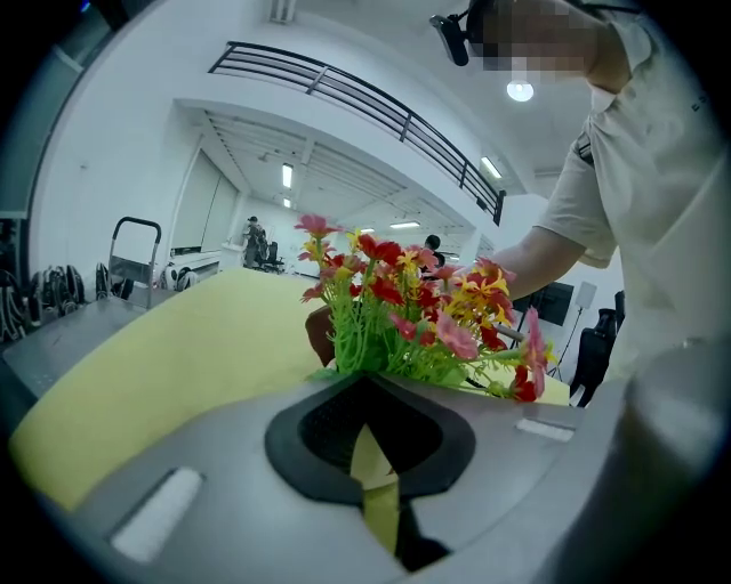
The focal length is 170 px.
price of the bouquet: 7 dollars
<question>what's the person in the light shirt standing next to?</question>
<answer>they're standing next to the yellow table.</answer>
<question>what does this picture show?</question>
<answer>it's a fisheye view from a gripper of colorful flowers and a person at a yellow table in a large white room.</answer>
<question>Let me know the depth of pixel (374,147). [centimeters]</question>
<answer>196</answer>
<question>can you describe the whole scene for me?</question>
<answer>a bunch of red, pink and yellow flowers is right in front of the camera, by a yellow table top. someone in a light short-sleeved shirt is leaning in from the right with an arm behind the flowers. behind them is a big white room with ceiling lights and an upper level with a dark railing.</answer>
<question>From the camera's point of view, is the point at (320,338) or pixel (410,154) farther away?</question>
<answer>pixel (410,154)</answer>
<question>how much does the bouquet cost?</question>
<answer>it costs 7 dollars.</answer>
